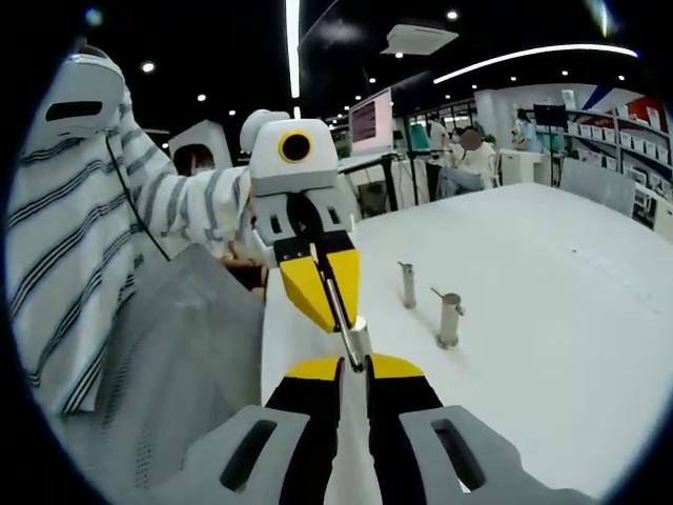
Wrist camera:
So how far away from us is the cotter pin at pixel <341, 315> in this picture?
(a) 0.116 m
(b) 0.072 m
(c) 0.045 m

a

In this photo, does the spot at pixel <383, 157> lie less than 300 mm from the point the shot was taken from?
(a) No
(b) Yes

a

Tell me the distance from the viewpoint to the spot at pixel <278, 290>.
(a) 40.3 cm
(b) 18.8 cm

a

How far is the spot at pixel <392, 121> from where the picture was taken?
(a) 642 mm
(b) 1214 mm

a

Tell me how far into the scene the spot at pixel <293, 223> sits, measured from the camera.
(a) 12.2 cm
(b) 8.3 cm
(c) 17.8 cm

c

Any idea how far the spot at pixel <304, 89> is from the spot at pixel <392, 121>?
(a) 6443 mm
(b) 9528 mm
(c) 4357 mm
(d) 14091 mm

c

